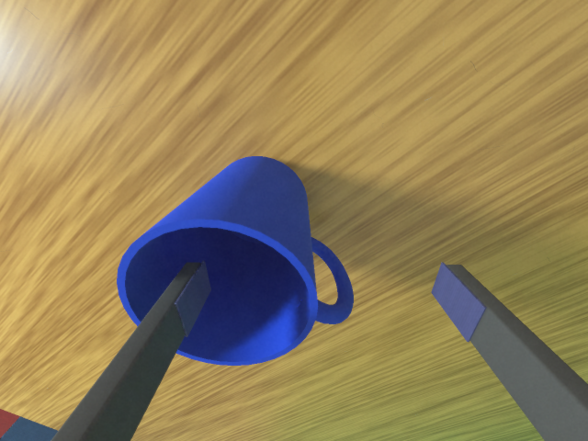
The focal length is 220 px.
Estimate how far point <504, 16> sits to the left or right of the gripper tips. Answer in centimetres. Right by 11 centimetres
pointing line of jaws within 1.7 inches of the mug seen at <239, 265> No
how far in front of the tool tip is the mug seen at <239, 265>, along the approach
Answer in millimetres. 53 millimetres
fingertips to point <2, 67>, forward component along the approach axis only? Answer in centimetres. 9 centimetres
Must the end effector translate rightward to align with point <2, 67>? No
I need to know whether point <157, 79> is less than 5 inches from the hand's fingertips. No
